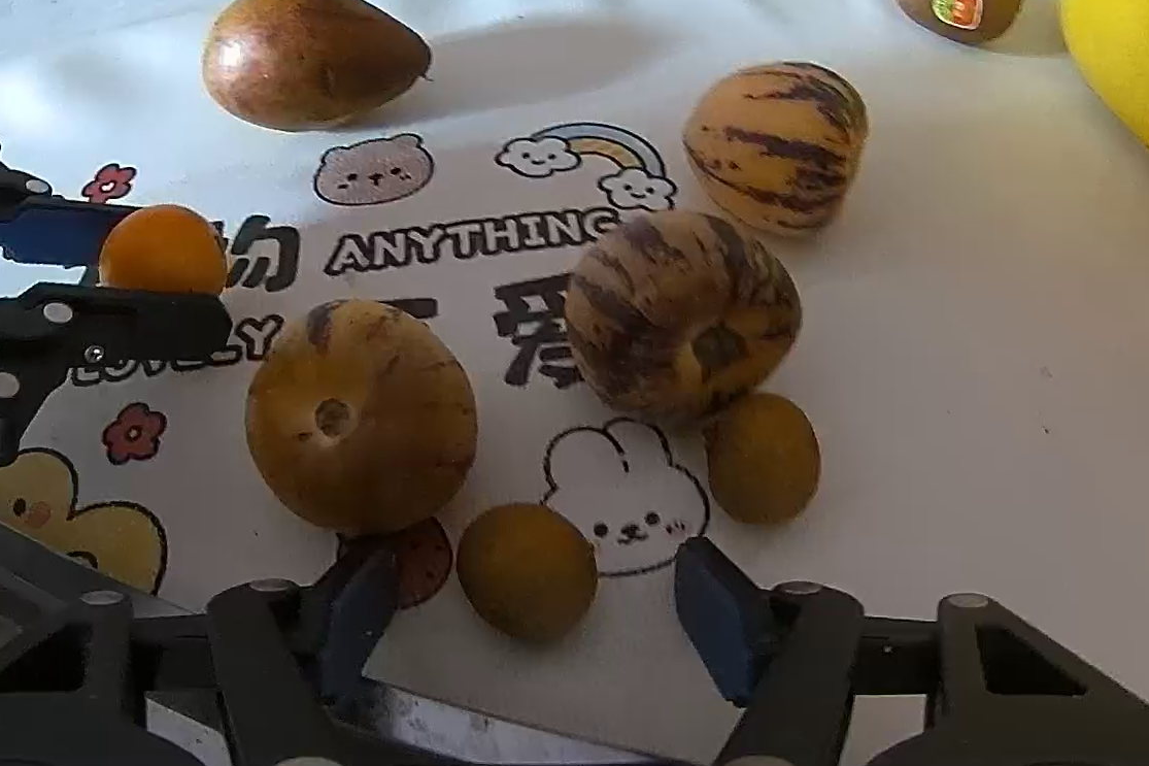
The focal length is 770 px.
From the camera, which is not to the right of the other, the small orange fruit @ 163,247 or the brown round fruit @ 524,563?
the small orange fruit
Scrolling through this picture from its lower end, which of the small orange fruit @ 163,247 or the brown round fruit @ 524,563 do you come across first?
the brown round fruit
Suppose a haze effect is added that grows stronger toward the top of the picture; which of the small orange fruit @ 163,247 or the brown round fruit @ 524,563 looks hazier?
the small orange fruit
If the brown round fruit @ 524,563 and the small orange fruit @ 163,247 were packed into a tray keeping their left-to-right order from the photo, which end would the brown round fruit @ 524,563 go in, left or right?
right
